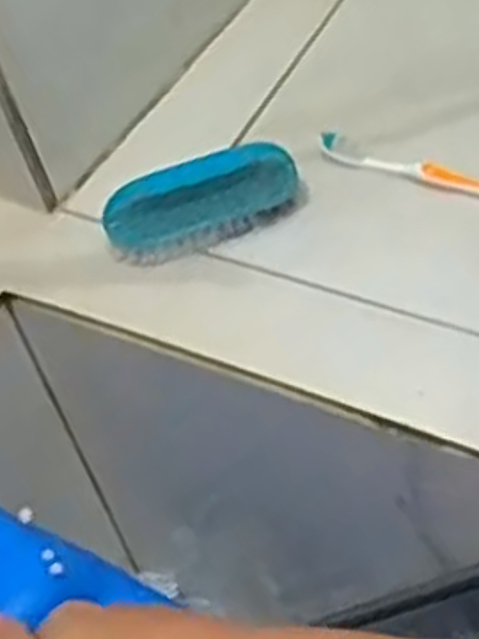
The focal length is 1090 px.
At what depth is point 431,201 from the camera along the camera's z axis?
67.7 cm

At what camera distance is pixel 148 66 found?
747 mm

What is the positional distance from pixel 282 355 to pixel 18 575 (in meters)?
0.206

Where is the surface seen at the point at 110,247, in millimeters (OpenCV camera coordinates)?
(-78, -44, 689)

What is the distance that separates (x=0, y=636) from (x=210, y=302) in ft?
0.952

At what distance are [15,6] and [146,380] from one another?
0.266 meters

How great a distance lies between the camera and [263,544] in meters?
0.868

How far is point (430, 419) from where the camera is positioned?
1.879 feet

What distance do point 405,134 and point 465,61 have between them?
73 millimetres

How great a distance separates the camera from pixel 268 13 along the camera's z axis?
2.662 ft

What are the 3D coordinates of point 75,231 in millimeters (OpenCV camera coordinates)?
(-102, -55, 703)

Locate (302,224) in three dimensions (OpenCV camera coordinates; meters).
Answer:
(0.041, -0.060, 0.691)

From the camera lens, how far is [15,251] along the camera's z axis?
2.305ft

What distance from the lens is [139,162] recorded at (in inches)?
29.92

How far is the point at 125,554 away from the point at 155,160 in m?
0.325

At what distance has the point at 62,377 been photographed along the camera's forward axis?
2.489ft

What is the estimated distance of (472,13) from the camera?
76.9 cm
